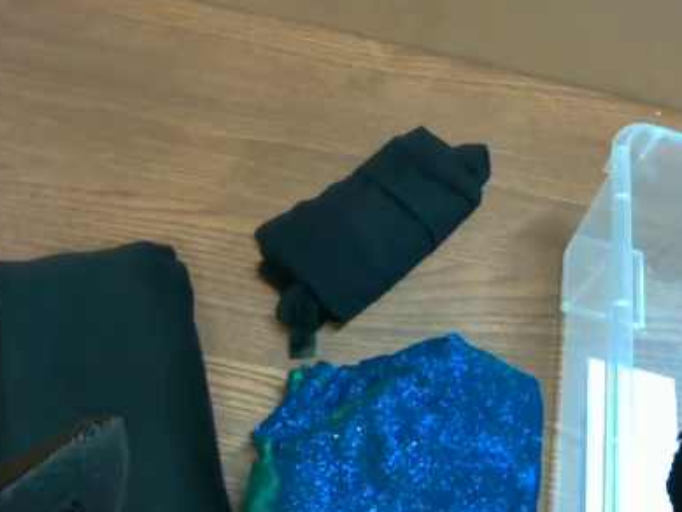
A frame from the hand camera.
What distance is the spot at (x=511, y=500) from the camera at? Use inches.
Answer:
Roughly 13.1 in.
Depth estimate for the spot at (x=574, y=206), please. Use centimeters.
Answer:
Roughly 51.9 cm.
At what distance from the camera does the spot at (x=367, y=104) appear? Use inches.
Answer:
Roughly 22.2 in.
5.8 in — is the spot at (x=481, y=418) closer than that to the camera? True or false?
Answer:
False.
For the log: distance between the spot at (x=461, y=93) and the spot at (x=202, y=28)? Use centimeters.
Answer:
Roughly 27.6 cm.
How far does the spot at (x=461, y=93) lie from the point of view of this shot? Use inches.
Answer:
Roughly 22.9 in.
